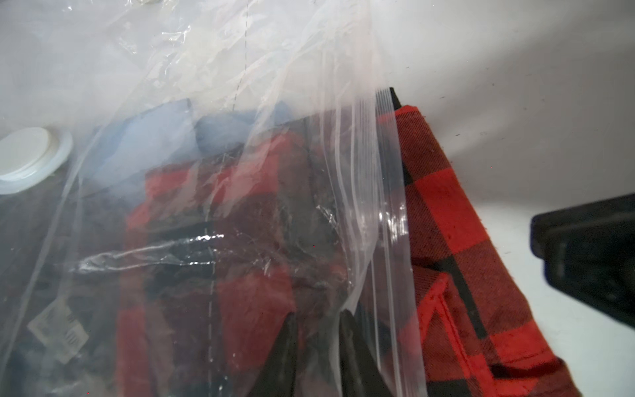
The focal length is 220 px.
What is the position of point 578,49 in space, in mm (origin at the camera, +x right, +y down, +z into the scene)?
(167, -86, 141)

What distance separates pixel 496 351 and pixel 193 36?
0.292 meters

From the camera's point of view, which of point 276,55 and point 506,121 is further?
point 276,55

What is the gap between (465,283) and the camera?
111 millimetres

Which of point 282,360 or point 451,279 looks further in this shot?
point 451,279

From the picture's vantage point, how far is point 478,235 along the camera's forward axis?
11.5 cm

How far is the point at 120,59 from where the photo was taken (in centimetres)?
20.6

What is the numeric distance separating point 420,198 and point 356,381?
96 mm

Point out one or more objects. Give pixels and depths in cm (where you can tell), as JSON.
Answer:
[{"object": "zip strip", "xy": [388, 206]}, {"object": "shirt", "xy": [447, 223], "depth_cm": 12.0}]

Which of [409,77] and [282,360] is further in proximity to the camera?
[409,77]

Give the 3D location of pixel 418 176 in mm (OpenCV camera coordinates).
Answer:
(62, -10, 134)

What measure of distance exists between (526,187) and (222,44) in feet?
0.792

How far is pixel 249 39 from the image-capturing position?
0.185 metres

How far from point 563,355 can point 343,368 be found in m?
0.121

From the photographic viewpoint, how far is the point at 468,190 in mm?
137

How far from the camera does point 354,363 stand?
67mm

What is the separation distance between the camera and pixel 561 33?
0.475ft

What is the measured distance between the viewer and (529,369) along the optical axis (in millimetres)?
100
